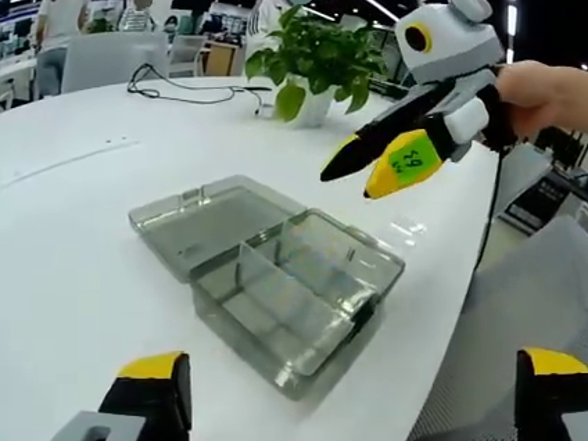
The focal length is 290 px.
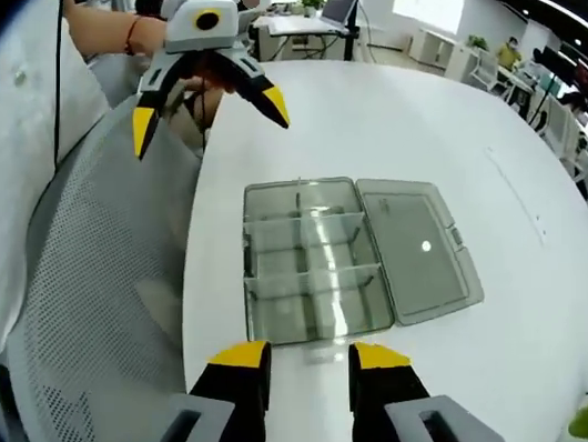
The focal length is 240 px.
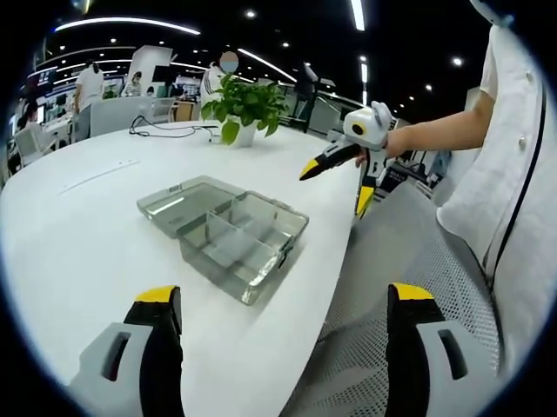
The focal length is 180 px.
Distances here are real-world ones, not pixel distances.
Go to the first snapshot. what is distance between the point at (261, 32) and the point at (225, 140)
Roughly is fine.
Approximately 106 cm.
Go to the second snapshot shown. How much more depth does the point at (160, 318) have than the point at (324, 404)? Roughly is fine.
Approximately 5 cm.
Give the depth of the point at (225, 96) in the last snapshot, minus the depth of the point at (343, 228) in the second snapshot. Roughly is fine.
37 cm.
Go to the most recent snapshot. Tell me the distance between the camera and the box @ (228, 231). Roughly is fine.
Approximately 22 cm.
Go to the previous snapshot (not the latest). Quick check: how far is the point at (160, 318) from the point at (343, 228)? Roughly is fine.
Approximately 22 cm.
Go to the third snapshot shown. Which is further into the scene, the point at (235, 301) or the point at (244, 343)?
The point at (235, 301).
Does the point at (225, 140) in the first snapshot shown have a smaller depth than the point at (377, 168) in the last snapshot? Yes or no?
No.
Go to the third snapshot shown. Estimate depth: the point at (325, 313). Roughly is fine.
Approximately 20 cm.
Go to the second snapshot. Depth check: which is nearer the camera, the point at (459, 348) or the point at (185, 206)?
The point at (459, 348).
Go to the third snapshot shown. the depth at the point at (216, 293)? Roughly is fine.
Approximately 18 cm.
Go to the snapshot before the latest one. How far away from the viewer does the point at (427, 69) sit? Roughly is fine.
Approximately 301 cm.
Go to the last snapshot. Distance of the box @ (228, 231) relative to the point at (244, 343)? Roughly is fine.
Approximately 13 cm.
